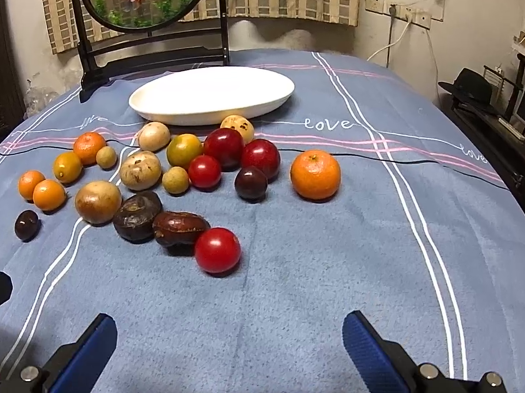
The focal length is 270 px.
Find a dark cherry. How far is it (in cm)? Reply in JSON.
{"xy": [27, 225], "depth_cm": 21.9}
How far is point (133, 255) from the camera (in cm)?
20.4
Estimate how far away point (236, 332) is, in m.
0.159
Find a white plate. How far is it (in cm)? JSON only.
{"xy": [196, 97], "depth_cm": 41.0}
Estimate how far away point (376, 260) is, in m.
0.186
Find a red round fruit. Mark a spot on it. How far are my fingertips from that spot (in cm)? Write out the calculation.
Where the fingertips would meet: pixel (233, 312), depth ≈ 12.9 cm
Red round fruit: pixel (218, 250), depth ≈ 17.7 cm
Forward = object depth - fingertip depth = 17.7 - 12.9 = 4.8 cm
Right of the fingertips ≈ -0.9 cm
Down from the fingertips ≈ -2.8 cm
Total distance = sqrt(forward^2 + right^2 + down^2) = sqrt(4.8^2 + (-0.9)^2 + (-2.8)^2) = 5.6 cm
